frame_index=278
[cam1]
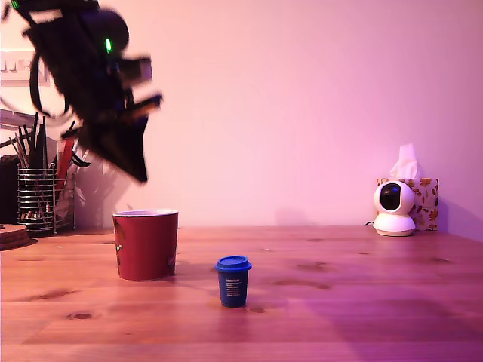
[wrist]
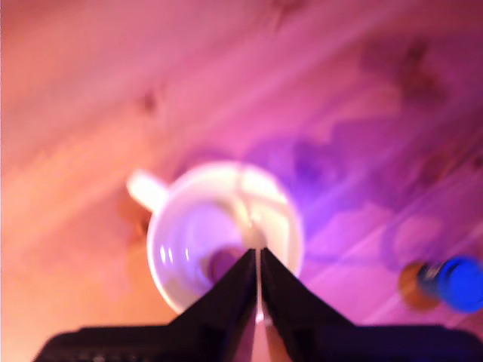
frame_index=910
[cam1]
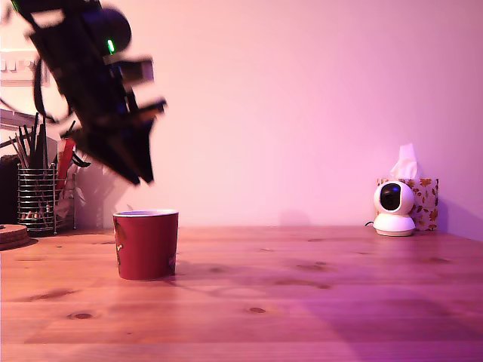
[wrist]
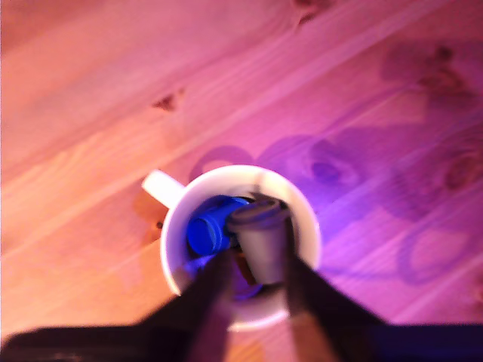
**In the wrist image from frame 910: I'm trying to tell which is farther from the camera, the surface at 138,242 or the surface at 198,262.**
That would be the surface at 138,242.

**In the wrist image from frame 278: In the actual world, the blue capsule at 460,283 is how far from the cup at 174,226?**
Straight line: 19.1cm.

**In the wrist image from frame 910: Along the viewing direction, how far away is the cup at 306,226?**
It's about 18.2cm away.

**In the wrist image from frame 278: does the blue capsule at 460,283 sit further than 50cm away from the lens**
No

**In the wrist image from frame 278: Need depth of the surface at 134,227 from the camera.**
25.0cm or so.

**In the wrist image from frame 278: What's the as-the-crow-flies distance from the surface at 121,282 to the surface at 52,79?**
About 16.2cm.

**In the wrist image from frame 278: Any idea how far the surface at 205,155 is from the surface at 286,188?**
6.8cm

